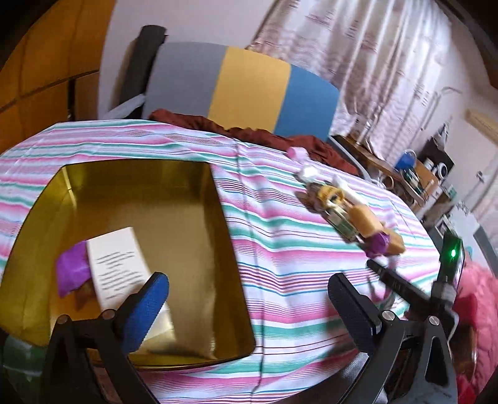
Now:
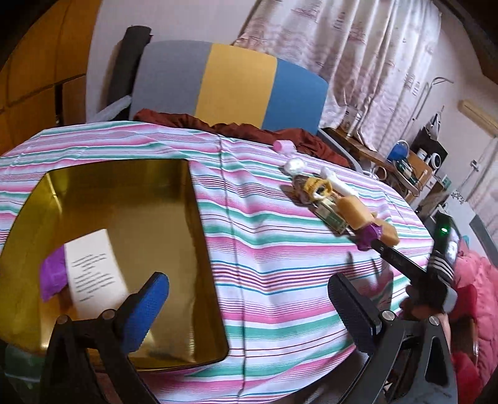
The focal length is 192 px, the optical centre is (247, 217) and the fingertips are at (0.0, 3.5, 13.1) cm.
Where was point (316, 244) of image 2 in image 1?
[328, 250]
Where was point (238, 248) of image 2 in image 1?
[258, 251]
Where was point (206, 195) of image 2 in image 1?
[225, 198]
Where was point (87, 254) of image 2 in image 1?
[114, 251]
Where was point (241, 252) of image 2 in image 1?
[261, 254]
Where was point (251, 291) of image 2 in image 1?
[269, 292]
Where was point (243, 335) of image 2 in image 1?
[262, 333]
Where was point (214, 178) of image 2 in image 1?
[233, 182]
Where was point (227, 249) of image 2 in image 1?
[248, 252]
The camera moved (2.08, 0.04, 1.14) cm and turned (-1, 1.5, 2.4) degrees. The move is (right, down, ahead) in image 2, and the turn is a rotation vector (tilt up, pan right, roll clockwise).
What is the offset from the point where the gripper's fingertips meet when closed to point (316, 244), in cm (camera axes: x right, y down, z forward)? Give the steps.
Match in image 1: (328, 250)
Lens distortion: small
Corrected for the turn = (328, 250) rotated by (1, -1.5, -2.4) degrees = (323, 243)
Parallax in x = 323 - 316 = 7 px, too small to triangulate
Estimated depth ≈ 30.0 cm
Right of the camera ≈ 11.4 cm
Down from the camera ≈ 4.5 cm
Offset = (right, down, depth) - fingertips = (11.4, 4.5, 30.0) - (0.0, 3.5, 13.1) = (11.4, 1.0, 16.9) cm
Would closing now pinch that exact spot? no
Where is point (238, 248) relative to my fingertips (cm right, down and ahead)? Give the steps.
Match in image 1: (258, 251)
Lens distortion: small
Corrected for the turn = (258, 251) rotated by (1, -1.5, -2.4) degrees = (254, 247)
Parallax in x = 254 - 238 = 16 px
Pixels from centre = 254 - 247 = 7 px
Depth = (focal length × move right - pixels from centre × move ahead) / parallax = (192 × 2.08 - 7 × 1.14) / 16 = (399.36 - 7.98) / 16 = 391.38 / 16 = 24.5 cm
Right of the camera = (x - centre x) × depth / focal length = (238 - 247) × 24.5 / 192 = -1.1 cm
Down from the camera = (y - centre y) × depth / focal length = (248 - 217) × 24.5 / 192 = 4.0 cm
Offset = (right, down, depth) - fingertips = (-1.1, 4.0, 24.5) - (0.0, 3.5, 13.1) = (-1.1, 0.5, 11.4) cm
Would closing now pinch that exact spot? no
